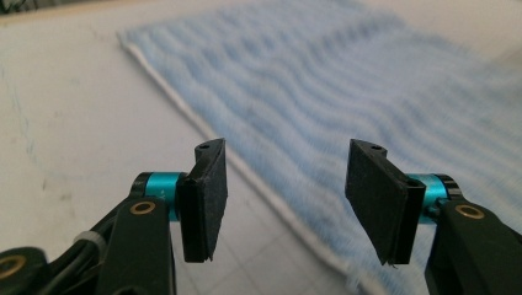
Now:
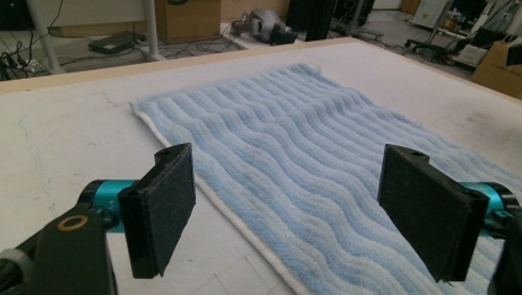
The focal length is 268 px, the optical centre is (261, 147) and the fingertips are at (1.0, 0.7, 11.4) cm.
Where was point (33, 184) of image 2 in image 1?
[10, 126]
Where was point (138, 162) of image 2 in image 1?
[128, 100]
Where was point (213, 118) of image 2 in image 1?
[213, 47]
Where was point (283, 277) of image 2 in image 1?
[291, 225]
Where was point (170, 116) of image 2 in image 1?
[163, 46]
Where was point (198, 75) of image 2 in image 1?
[198, 0]
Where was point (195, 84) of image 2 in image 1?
[193, 10]
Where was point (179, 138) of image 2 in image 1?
[172, 71]
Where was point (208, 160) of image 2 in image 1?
[205, 94]
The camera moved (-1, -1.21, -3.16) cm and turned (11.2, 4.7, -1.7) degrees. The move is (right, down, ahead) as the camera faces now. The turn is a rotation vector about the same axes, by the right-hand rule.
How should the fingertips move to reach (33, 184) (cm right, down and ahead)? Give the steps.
In image 1: (10, 126)
Lens distortion: small
Corrected for the turn = (10, 126) rotated by (-11.2, -4.7, 1.7) degrees = (-35, 171)
Shift in x = -35 - 33 = -68 px
Pixels from centre = -35 - 261 = -296 px
Depth = (focal length * move right - pixels from centre * move ahead) / shift = (268 * (-1) - (-296) * (-3.16)) / (-68) = (-268 - 935.36) / (-68) = -1203.36 / (-68) = 17.7 cm
Right of the camera = (x - centre x) * depth / focal length = (33 - 261) * 17.7 / 268 = -15.1 cm
Down from the camera = (y - centre y) * depth / focal length = (184 - 147) * 17.7 / 268 = 2.4 cm
Offset = (right, down, depth) - fingertips = (-15.1, 2.4, 17.7) - (1.0, 0.7, 11.4) = (-16.1, 1.7, 6.3) cm
Would the fingertips close on that exact spot? no
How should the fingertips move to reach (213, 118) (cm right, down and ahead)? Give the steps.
In image 1: (213, 47)
Lens distortion: small
Corrected for the turn = (213, 47) rotated by (-11.2, -4.7, 1.7) degrees = (195, 101)
Shift in x = 195 - 213 = -18 px
Pixels from centre = 195 - 261 = -66 px
Depth = (focal length * move right - pixels from centre * move ahead) / shift = (268 * (-1) - (-66) * (-3.16)) / (-18) = (-268 - 208.56) / (-18) = -476.56 / (-18) = 26.5 cm
Right of the camera = (x - centre x) * depth / focal length = (213 - 261) * 26.5 / 268 = -4.7 cm
Down from the camera = (y - centre y) * depth / focal length = (118 - 147) * 26.5 / 268 = -2.9 cm
Offset = (right, down, depth) - fingertips = (-4.7, -2.9, 26.5) - (1.0, 0.7, 11.4) = (-5.7, -3.6, 15.1) cm
Would the fingertips close on that exact spot? no
